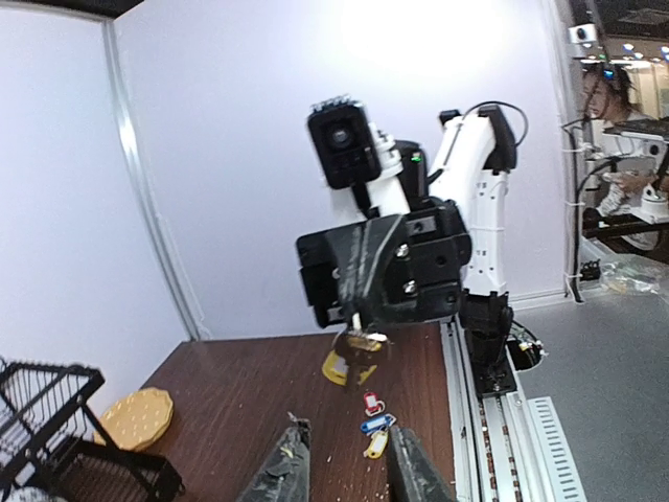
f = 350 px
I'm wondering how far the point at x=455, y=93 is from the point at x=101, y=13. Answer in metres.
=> about 2.908 m
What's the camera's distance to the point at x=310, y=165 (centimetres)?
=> about 73.8 cm
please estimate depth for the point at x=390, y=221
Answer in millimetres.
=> about 195 mm
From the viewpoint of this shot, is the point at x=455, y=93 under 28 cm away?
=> no
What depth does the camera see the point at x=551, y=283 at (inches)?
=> about 28.8 in
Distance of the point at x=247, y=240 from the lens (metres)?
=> about 0.834 m
